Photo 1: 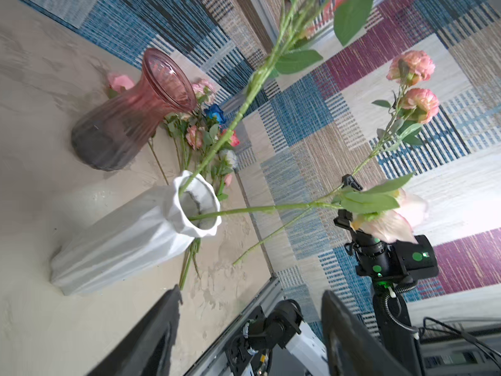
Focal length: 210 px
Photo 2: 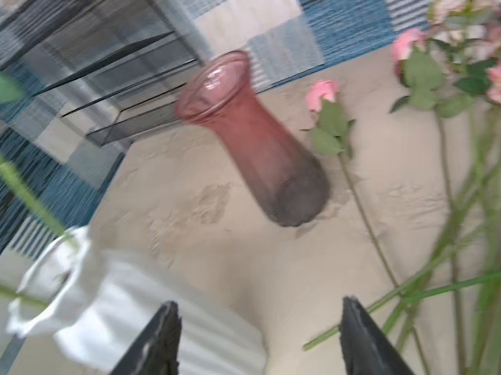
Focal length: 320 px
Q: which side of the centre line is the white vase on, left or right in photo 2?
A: Left
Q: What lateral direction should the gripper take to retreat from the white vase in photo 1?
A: Right
